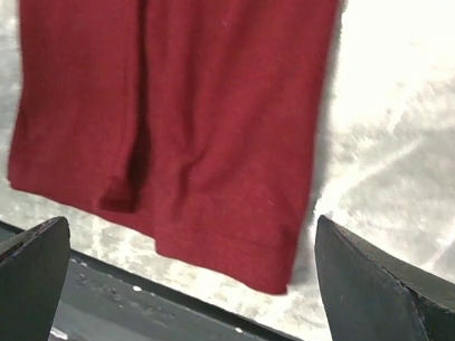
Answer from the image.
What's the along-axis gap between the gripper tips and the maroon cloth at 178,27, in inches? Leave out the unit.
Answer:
6
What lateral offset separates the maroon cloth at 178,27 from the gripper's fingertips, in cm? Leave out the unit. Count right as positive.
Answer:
-1
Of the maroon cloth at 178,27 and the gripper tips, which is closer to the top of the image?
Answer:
the maroon cloth at 178,27
